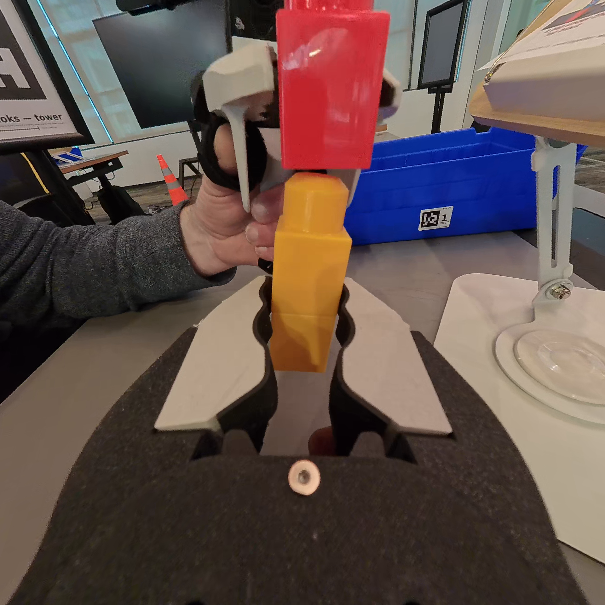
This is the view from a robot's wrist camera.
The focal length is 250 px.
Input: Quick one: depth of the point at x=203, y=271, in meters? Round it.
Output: 0.27
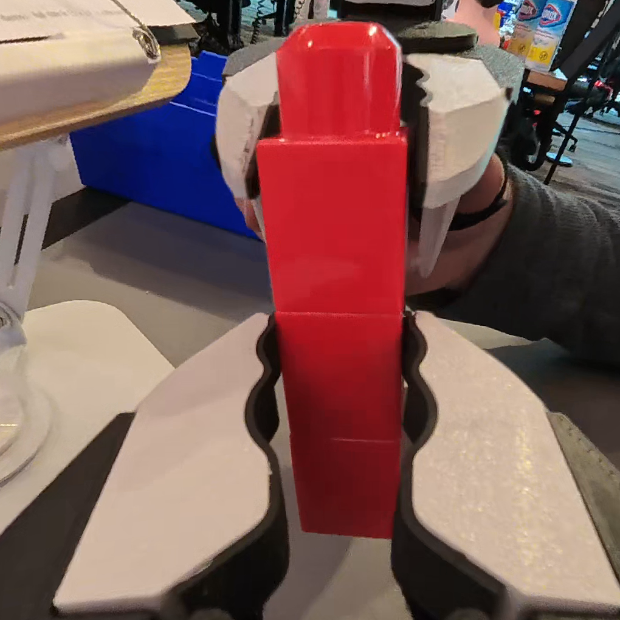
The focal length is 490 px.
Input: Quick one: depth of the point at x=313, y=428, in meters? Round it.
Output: 0.13
